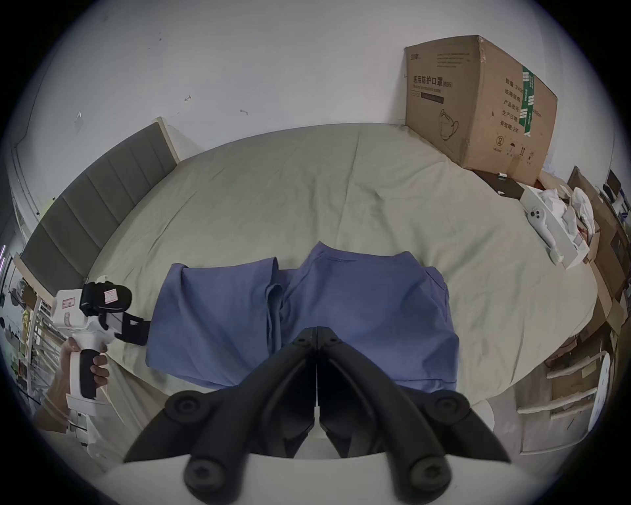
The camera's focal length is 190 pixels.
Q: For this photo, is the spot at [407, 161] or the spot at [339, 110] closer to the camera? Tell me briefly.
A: The spot at [407, 161], I think.
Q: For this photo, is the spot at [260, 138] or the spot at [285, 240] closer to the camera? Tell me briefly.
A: The spot at [285, 240], I think.
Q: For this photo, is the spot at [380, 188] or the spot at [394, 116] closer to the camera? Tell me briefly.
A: The spot at [380, 188], I think.
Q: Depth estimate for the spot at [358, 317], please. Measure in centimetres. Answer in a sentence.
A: It's about 19.1cm away.
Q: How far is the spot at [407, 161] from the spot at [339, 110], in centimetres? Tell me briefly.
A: roughly 63.7cm
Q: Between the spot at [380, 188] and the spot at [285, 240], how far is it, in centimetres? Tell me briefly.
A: Roughly 24.5cm.
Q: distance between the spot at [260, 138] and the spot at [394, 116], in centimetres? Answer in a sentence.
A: They're about 77.1cm apart.
